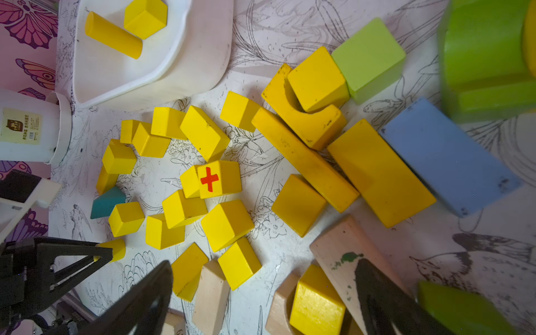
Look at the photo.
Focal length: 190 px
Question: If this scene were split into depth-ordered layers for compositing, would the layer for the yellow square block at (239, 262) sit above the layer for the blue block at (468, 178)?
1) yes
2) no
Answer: 2)

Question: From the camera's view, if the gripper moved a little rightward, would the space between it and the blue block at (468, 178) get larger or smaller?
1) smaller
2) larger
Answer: 1)

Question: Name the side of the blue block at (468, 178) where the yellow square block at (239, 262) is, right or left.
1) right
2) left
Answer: 2)

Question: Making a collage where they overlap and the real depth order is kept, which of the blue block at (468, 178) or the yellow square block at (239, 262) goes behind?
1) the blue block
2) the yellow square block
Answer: 2)

